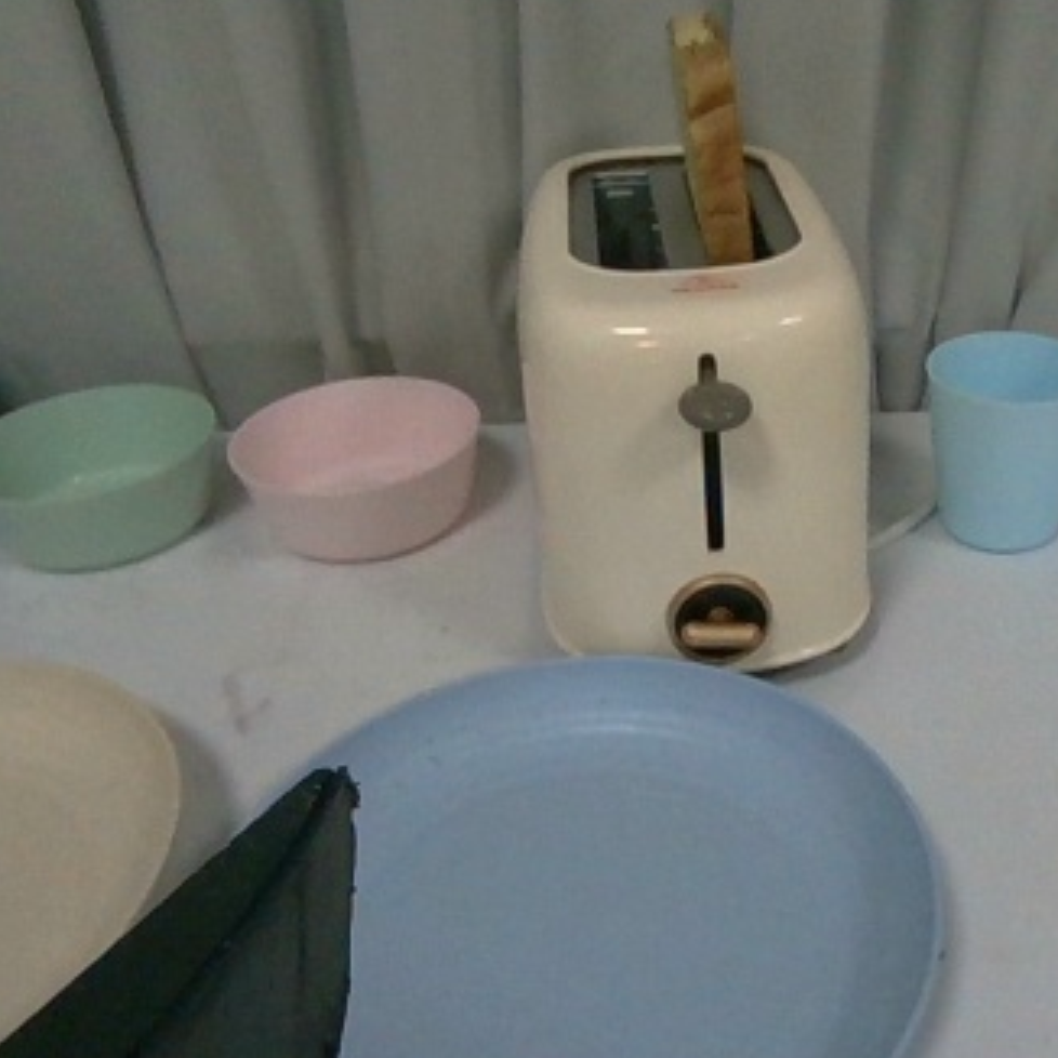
Would you mind estimating how wide the toaster is (centimeters)? Answer in JSON.
Answer: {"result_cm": 12.5}
How long does the toaster measure from end to end (centimeters)? Answer in JSON.
Answer: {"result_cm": 18.0}
what is distance of the toaster to the camera
I need it in centimeters. Answer in JSON.
Answer: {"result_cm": 43.6}
